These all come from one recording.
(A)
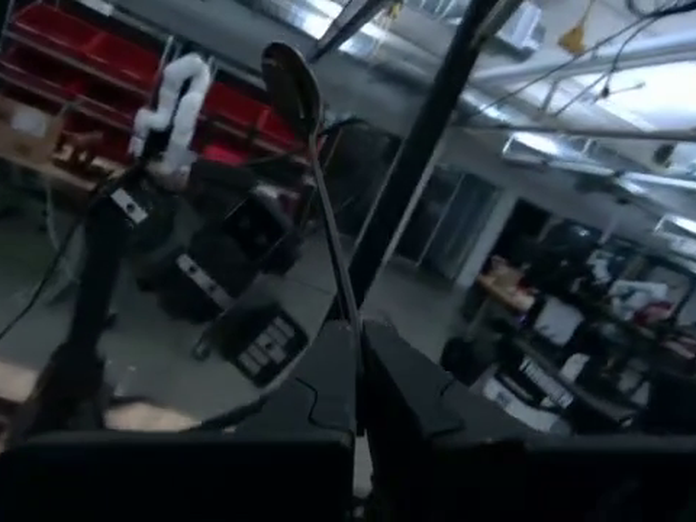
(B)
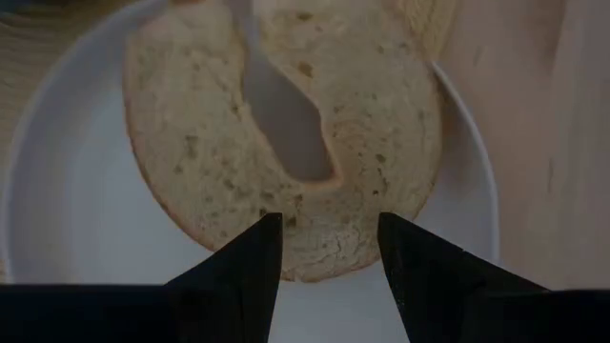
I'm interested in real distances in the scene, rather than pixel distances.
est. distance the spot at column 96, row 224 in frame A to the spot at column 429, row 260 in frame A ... 18.0 ft
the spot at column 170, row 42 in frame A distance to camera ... 14.1 ft
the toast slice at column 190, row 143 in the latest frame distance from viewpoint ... 0.4 ft
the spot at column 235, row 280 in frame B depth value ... 0.2 ft
